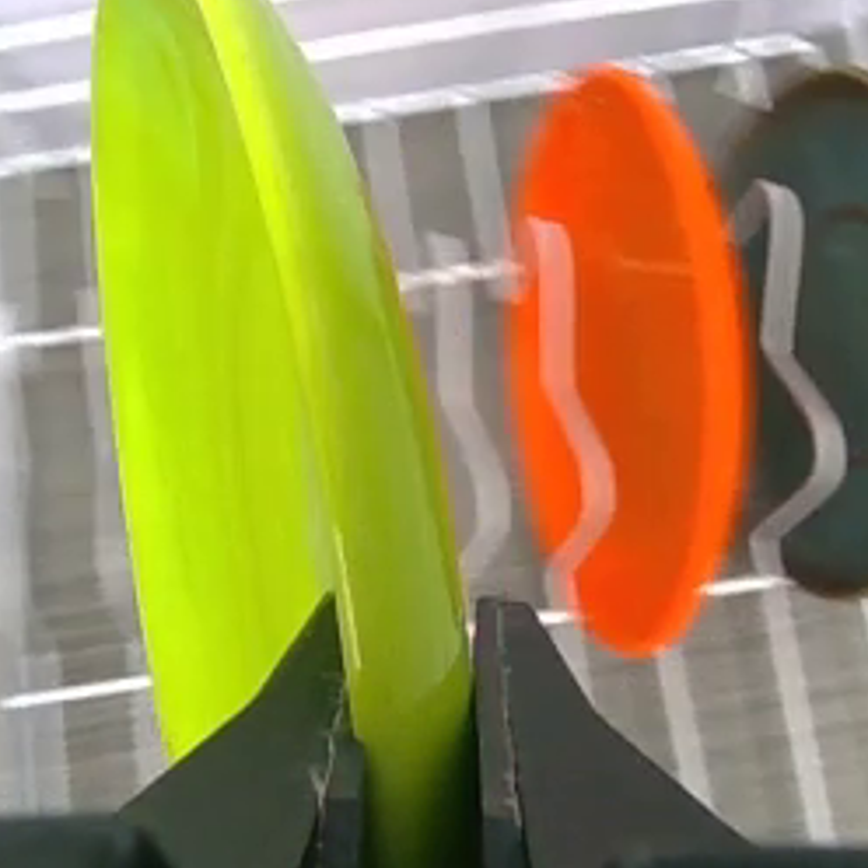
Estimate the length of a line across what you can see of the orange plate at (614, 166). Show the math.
Real span ≈ 14.2 cm
Edge pixels: (601, 68), (654, 650)
Apparent span = √((654 - 601)² + (650 - 68)²) = 584 px
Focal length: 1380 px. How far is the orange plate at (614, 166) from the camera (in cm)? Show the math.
Distance = focal length × real span / apparent span = 1380 × 14.2 / 584 = 33.6 cm
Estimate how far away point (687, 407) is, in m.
0.312
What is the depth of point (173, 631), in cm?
22.6
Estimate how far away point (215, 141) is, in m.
0.183
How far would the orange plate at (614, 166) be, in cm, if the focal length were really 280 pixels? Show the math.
Distance = focal length × real span / apparent span = 280 × 14.2 / 584 = 6.8 cm
